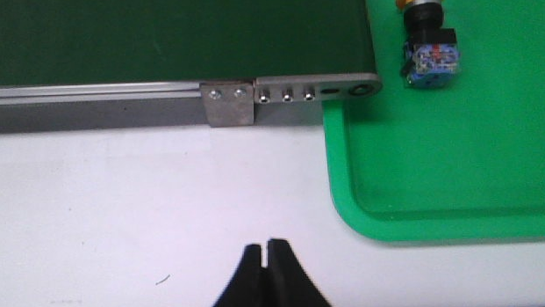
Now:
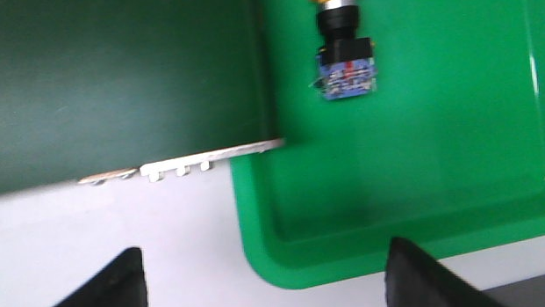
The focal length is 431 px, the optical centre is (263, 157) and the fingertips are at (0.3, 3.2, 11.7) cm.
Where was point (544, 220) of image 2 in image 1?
out of view
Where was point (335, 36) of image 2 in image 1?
[422, 27]
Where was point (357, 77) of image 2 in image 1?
[444, 58]
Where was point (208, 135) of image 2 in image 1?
[316, 60]
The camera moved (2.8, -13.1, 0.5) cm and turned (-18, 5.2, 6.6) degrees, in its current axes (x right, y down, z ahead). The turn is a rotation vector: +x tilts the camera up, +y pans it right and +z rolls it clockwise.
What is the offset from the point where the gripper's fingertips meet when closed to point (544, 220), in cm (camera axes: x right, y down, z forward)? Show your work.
In image 1: out of view, so can't triangulate
Depth: about 30.3 cm
Right of the camera: about 19.6 cm
Down from the camera: about 4.3 cm
From the fingertips = (right, down, depth) - fingertips = (19.6, 4.3, 30.3) - (0.3, 3.2, 11.7) = (19.3, 1.1, 18.6) cm
Would the fingertips close on that exact spot? no
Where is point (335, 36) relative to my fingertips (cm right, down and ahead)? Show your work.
In image 1: (422, 27)
Lens distortion: small
Without the rotation = (422, 27) rotated by (18, -5.2, -6.6) degrees = (375, -154)
Parallax in y = -154 - 36 = -190 px
Pixels from centre = -154 - 157 = -311 px
Depth = (focal length * move down - pixels from centre * move ahead) / parallax = (431 * (-13.1) - (-311) * 0.5) / (-190) = (-5646.1 - (-155.5)) / (-190) = -5490.6 / (-190) = 28.9 cm
Right of the camera = (x - centre x) * depth / focal length = (335 - 263) * 28.9 / 431 = 4.8 cm
Down from the camera = (y - centre y) * depth / focal length = (36 - 157) * 28.9 / 431 = -8.1 cm
From the fingertips = (right, down, depth) - fingertips = (4.8, -8.1, 28.9) - (0.3, 3.2, 11.7) = (4.5, -11.3, 17.2) cm
Would the fingertips close on that exact spot? no
